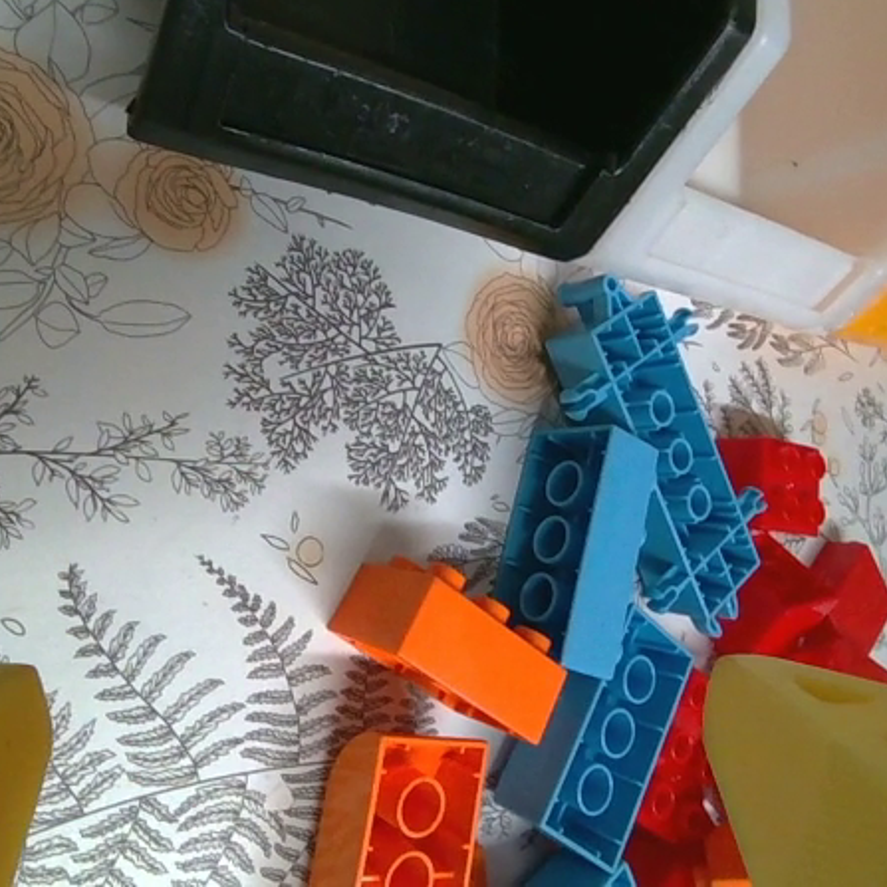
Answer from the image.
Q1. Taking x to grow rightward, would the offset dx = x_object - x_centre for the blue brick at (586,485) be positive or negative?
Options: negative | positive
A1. positive

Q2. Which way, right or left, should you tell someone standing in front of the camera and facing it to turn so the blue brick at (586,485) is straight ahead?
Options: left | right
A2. left

